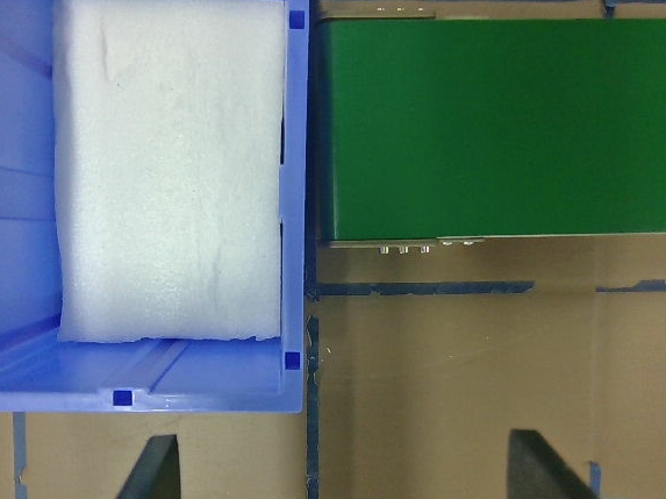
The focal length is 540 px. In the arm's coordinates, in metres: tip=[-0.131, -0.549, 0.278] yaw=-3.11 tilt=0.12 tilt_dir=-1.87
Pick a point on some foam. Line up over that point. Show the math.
Foam: at (169, 82)
Going straight down, the gripper lands at: (302, 323)
Error right in the picture: about -0.097 m
Error up in the picture: about 0.188 m
Picture right, in the arm's axes = (cos(yaw), sin(yaw)) = (cos(-3.11), sin(-3.11)) = (-1.000, -0.032)
Picture up, in the arm's axes = (-sin(yaw), cos(yaw)) = (0.032, -1.000)
Move = error right * picture right + error up * picture up = -0.097 * (-1.000, -0.032) + 0.188 * (0.032, -1.000) = (0.103, -0.185) m
Goal = tip + move = (-0.131, -0.549) + (0.103, -0.185) = (-0.028, -0.734) m
Distance to move = sqrt(0.103^2 + (-0.185)^2) = 0.212 m
Lined up before the move (within 0.02 m)? 0.212 >= 0.02, so no
